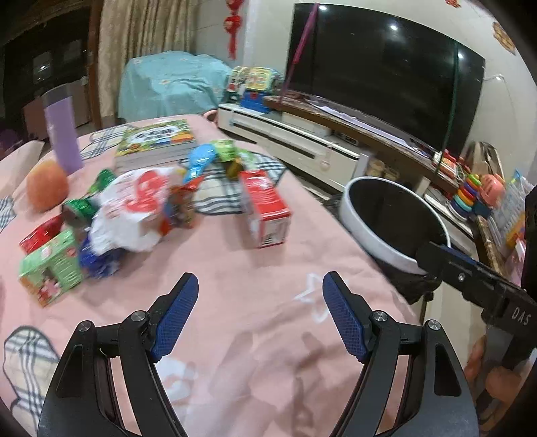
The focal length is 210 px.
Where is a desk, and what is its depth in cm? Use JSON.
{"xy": [269, 336], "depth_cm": 15.2}
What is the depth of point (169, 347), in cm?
7.0
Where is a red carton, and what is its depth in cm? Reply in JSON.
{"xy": [265, 205], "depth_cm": 20.9}
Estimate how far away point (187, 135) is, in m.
0.375
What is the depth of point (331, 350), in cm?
14.4
